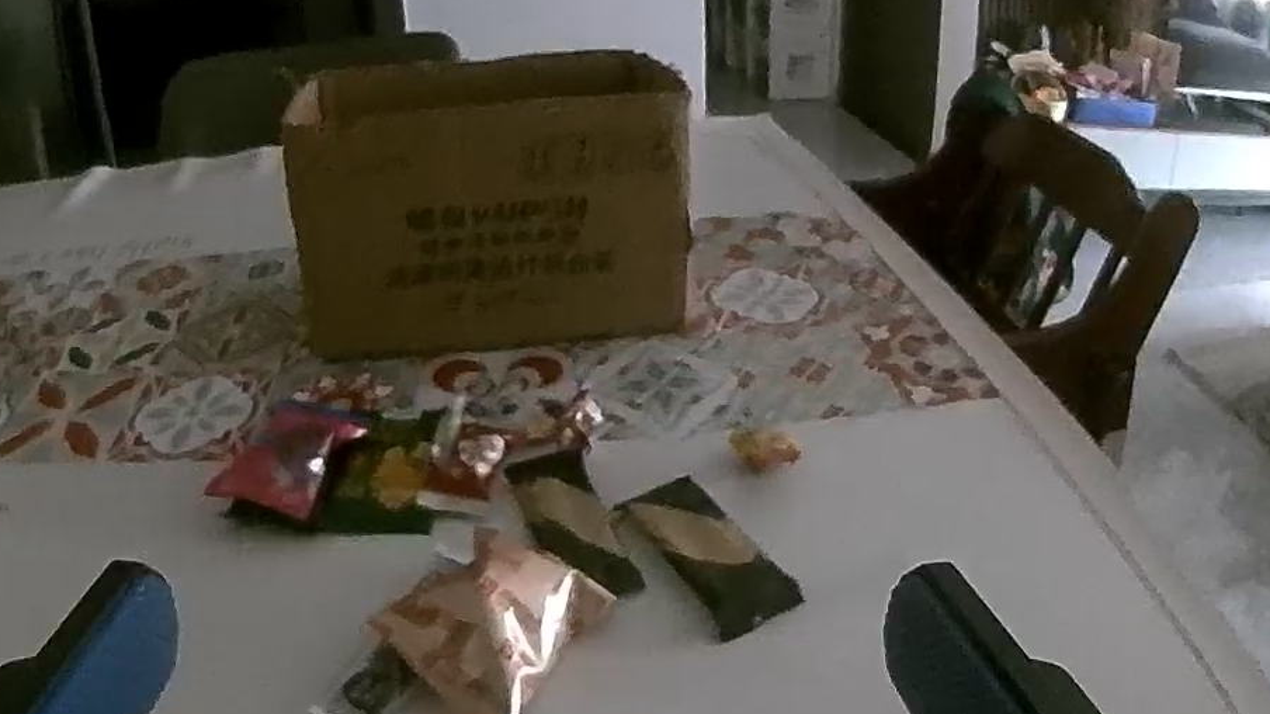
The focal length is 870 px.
Determine the physical width of the brown cardboard box.
22.6 cm

Find the distance between the brown cardboard box and the camera.
48.5 cm

